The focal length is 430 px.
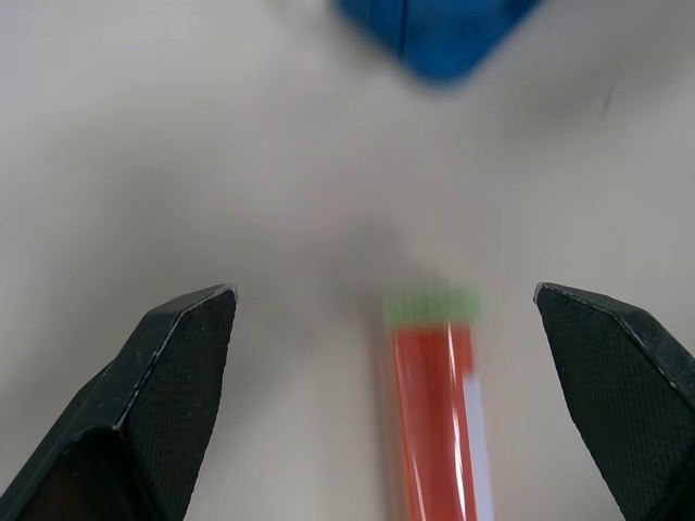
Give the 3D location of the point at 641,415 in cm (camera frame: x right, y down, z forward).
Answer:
(4.5, 2.4, 6.5)

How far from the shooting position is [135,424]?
0.057 meters

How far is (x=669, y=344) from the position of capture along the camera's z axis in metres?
0.066

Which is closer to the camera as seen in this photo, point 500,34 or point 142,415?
point 142,415

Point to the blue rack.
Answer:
[434,33]

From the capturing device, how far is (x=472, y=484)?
14.2 cm

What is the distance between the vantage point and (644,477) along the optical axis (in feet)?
0.211

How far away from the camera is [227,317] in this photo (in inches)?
3.66

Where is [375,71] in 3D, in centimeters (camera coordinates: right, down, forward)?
(1.2, -8.5, 19.2)

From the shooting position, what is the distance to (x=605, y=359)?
7.4cm

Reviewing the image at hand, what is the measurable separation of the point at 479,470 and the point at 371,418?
4.0 cm

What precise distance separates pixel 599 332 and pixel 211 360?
7.2 cm

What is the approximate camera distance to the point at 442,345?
0.143m

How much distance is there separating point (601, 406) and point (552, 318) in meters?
0.023

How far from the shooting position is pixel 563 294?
0.088 meters

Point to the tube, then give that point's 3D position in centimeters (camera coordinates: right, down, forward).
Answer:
(437,403), at (2.9, 4.7, 14.1)

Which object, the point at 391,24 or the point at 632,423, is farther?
the point at 391,24

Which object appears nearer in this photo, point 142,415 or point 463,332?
point 142,415
